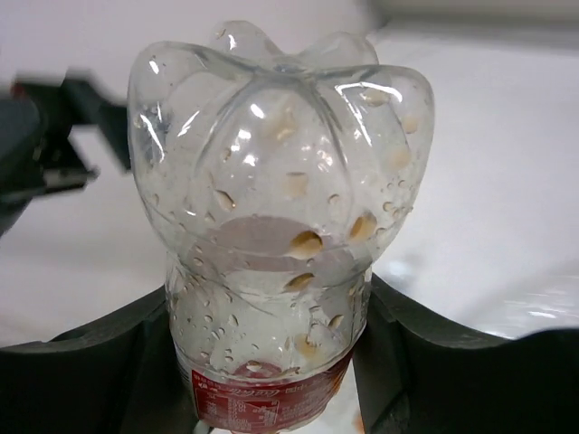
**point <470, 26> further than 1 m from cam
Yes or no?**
no

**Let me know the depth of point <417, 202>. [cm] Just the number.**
49.9

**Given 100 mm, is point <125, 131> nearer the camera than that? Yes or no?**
no

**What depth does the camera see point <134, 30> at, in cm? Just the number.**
61.4

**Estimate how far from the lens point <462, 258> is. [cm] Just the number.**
42.2

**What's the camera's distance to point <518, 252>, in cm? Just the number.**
38.4

